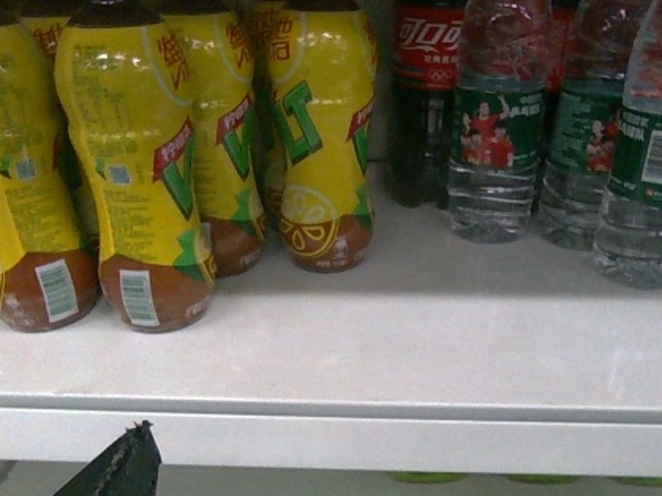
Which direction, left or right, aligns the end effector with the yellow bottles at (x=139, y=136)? left
